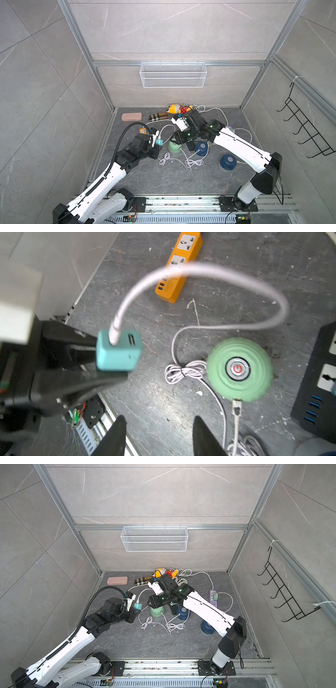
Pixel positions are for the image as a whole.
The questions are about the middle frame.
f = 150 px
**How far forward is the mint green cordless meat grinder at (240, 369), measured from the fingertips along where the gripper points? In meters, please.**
0.095 meters along the approach axis.

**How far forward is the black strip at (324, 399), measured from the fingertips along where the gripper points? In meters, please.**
0.096 meters along the approach axis.

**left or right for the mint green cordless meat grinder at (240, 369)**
Pretty sure it's right.

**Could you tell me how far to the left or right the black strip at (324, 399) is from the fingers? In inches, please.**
From here, 9.1 inches right.

